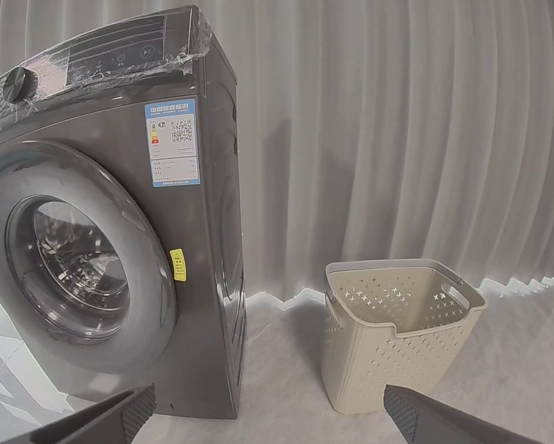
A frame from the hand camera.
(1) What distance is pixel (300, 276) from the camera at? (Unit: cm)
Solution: 104.8 centimetres.
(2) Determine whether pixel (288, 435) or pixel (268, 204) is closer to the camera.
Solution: Pixel (288, 435).
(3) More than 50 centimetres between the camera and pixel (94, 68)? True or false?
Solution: False.
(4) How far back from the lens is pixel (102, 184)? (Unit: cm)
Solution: 31.2 centimetres.
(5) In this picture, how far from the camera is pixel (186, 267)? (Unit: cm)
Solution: 35.6 centimetres.
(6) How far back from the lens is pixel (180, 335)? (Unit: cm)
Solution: 40.0 centimetres.
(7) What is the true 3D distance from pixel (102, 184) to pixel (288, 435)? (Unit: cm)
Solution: 67.3 centimetres.
